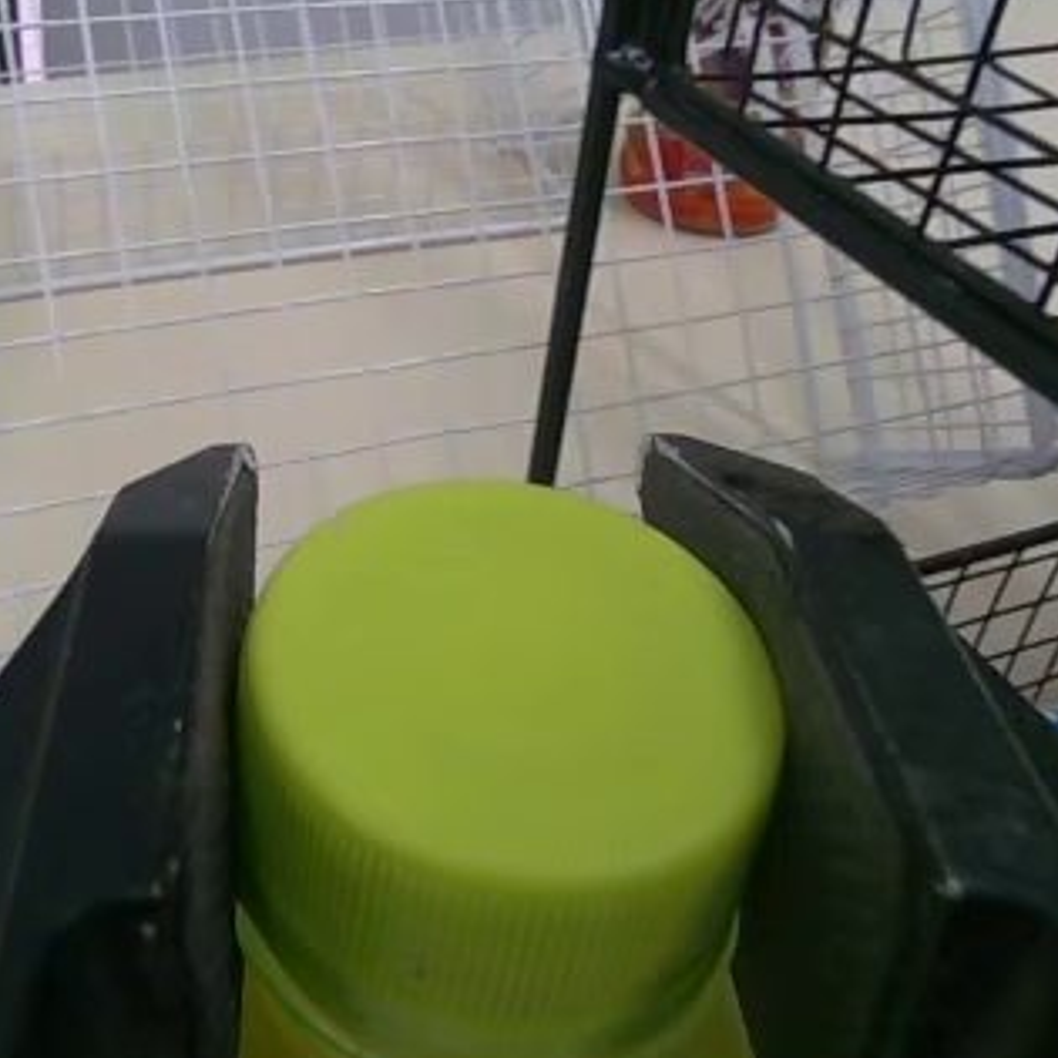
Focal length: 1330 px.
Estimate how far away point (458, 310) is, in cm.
39.1
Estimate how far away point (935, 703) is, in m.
0.064
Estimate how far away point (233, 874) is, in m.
0.073
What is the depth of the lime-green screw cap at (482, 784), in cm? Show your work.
Physical size: about 2.8 cm
Edges: (240, 784), (774, 784)
Size in pixels = 774 - 240 = 534 px
Distance = focal length * physical size / size in pixels = 1330 * 2.8 / 534 = 7.0 cm
